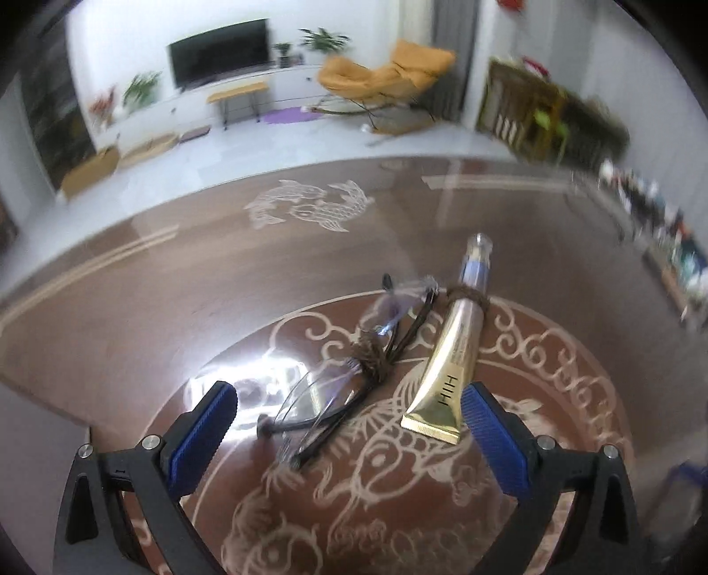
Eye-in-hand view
Which is nearer to the camera, would you say: the spot at (233, 493) or the spot at (539, 312)?

spot at (233, 493)

The spot at (289, 316): more than 20 inches from the lens or not?

no

I'd like the distance from the camera to the spot at (562, 431). Measure in inches. Number only.

5

So which is further, the spot at (154, 136) or the spot at (404, 208)?

spot at (154, 136)

How far does the camera sit from the spot at (213, 170) (inches)? Number only.

51

Now find how far the spot at (289, 316) is from the spot at (539, 312). Measure in inches. Number only.

8

how far the spot at (404, 208) from the spot at (233, 493)
Measure in inches. Number only.

10

So how far is the spot at (562, 431) from the spot at (154, 136) (inches)? Number only.

114

